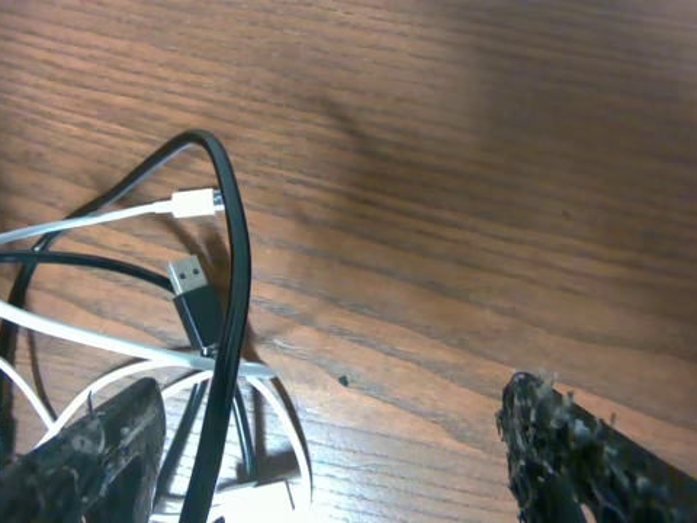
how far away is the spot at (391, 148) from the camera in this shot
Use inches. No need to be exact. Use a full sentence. The z-distance from the camera to the spot at (391, 148) is 8 in.
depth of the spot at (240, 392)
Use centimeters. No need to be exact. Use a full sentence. Measured from the camera, the spot at (240, 392) is 19 cm away.
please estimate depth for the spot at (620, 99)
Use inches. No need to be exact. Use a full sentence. Seen from the camera, the spot at (620, 99) lies at a depth of 8 in.
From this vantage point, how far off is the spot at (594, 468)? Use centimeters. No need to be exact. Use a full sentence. From the lens, the spot at (594, 468) is about 6 cm away.
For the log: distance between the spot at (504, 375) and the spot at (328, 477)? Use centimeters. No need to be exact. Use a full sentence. The vector from the spot at (504, 375) to the spot at (328, 477) has a length of 8 cm.
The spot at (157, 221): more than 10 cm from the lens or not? yes
